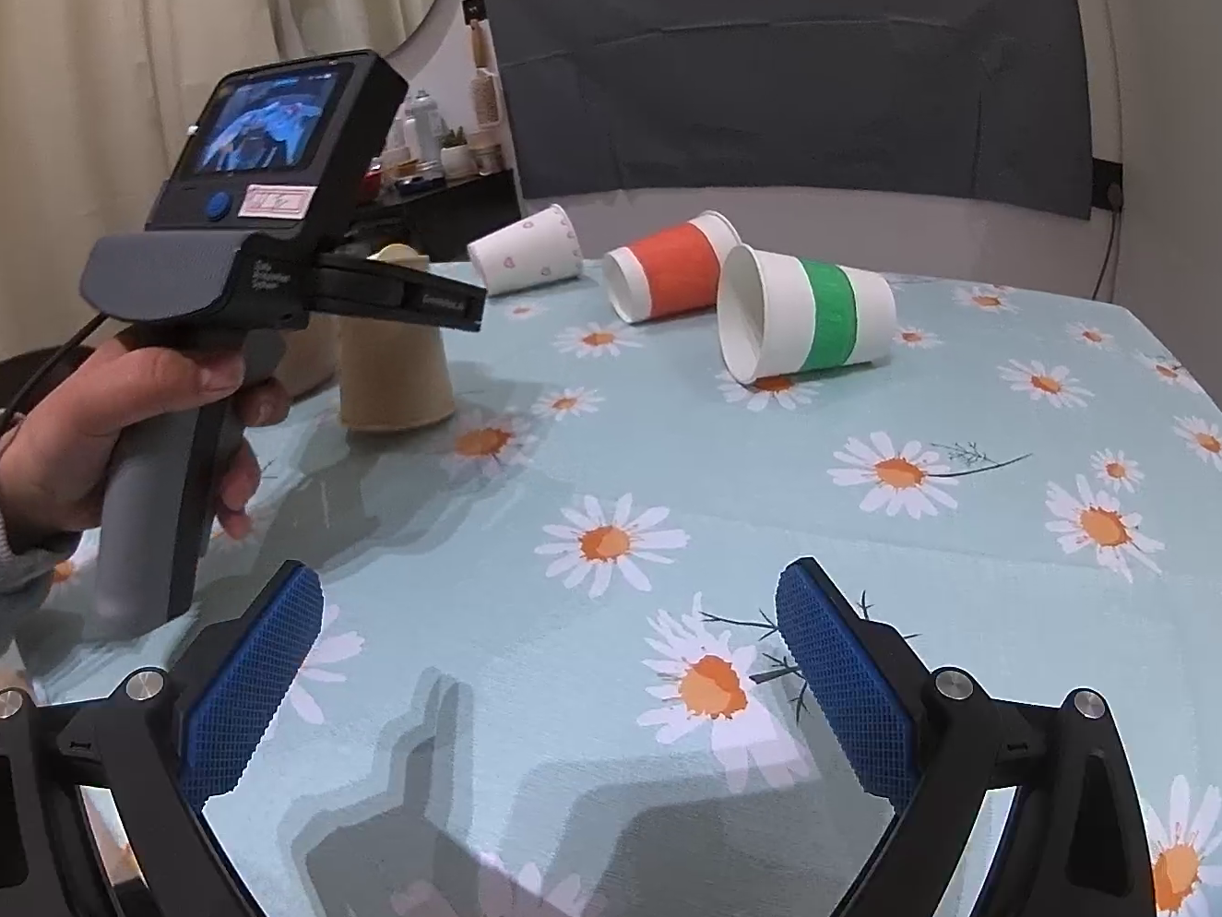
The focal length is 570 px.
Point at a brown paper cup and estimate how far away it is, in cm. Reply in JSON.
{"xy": [392, 369], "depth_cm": 28.2}
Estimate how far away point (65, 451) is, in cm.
13.2
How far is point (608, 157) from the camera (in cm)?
104.1
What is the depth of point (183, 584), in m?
0.158
